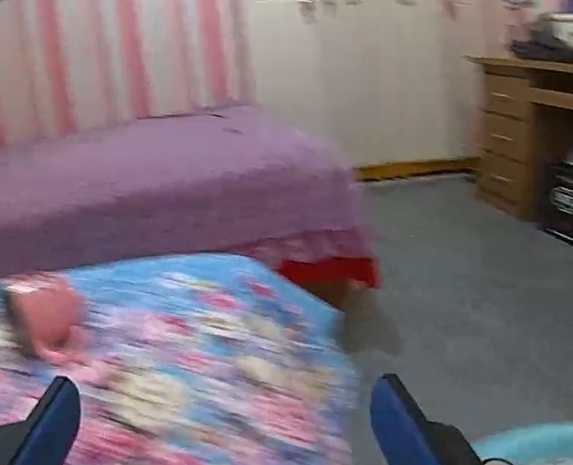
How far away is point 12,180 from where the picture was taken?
1.306m

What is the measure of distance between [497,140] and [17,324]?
2158 mm

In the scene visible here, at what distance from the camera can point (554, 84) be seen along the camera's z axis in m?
1.637

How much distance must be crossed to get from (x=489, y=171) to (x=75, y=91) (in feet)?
8.226

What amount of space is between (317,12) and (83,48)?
1496 mm

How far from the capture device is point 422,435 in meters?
0.089

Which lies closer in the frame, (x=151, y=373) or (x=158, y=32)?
(x=151, y=373)

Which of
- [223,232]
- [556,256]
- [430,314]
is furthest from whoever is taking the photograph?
[556,256]

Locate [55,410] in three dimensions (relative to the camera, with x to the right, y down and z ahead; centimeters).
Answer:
(-5.4, 4.2, 9.2)

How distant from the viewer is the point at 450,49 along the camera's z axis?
2.502 meters

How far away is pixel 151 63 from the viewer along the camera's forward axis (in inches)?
106.62

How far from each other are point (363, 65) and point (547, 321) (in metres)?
1.739

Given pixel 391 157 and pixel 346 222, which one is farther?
pixel 391 157

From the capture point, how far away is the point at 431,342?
1.180 metres

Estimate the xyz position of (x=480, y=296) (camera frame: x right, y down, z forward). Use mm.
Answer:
(637, 197, 1385)

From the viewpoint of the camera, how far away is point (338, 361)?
1.574ft

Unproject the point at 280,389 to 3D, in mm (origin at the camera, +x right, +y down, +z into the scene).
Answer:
(-3, 120, 336)

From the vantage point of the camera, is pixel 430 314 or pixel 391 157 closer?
pixel 430 314

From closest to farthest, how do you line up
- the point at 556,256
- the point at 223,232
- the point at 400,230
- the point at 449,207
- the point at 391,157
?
the point at 223,232 < the point at 556,256 < the point at 400,230 < the point at 449,207 < the point at 391,157

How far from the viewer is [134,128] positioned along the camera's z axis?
216.3 cm

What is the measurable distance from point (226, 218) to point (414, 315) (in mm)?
647

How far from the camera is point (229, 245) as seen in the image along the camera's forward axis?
1096 mm

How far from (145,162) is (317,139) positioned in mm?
500
